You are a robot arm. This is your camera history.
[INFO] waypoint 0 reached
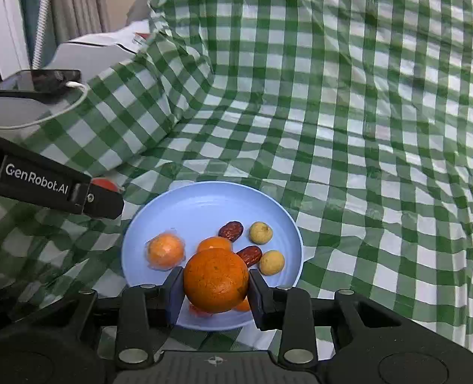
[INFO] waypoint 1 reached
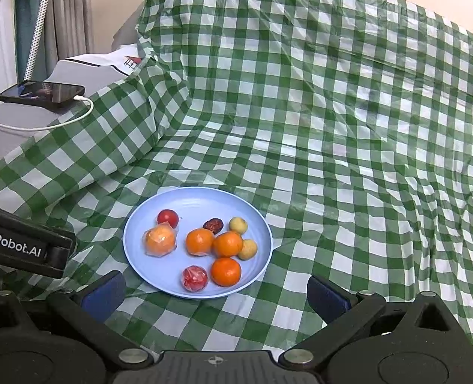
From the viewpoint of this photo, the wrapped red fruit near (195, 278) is 12.2 inches away.
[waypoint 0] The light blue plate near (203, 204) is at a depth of 14.3 inches.
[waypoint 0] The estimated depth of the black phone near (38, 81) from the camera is 12.5 inches.
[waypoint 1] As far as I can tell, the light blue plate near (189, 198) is 17.2 inches from the camera.
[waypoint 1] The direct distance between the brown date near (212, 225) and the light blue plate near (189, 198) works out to 2.8 inches.
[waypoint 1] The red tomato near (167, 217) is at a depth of 15.0 inches.
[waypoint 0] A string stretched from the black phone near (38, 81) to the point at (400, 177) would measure 23.6 inches.
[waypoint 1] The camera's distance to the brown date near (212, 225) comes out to 15.5 inches.
